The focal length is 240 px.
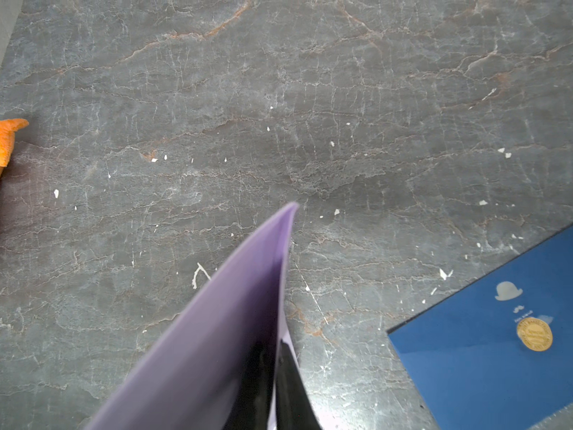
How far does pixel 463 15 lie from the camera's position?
27.2cm

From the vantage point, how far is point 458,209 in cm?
24.1

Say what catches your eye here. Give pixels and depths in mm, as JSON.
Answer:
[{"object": "gold seal", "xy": [535, 335], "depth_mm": 219}]

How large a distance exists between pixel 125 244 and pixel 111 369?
0.12 meters

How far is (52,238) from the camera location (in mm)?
261

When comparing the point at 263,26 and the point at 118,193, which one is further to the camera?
the point at 263,26

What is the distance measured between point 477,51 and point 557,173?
13.7 cm

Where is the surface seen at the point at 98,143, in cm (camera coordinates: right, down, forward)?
(-22.5, -7.9, 27.6)

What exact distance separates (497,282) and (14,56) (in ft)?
2.03

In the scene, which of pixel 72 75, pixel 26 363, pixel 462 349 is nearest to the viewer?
pixel 462 349

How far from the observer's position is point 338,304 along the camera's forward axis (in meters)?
0.23

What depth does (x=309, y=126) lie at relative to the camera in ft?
0.86

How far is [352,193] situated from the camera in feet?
0.82

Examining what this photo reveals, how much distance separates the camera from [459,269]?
232mm

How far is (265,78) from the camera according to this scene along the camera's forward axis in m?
0.28

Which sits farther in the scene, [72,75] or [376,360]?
[72,75]

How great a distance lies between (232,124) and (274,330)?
0.763ft

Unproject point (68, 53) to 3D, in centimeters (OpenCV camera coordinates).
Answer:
(-28.4, -19.7, 30.0)
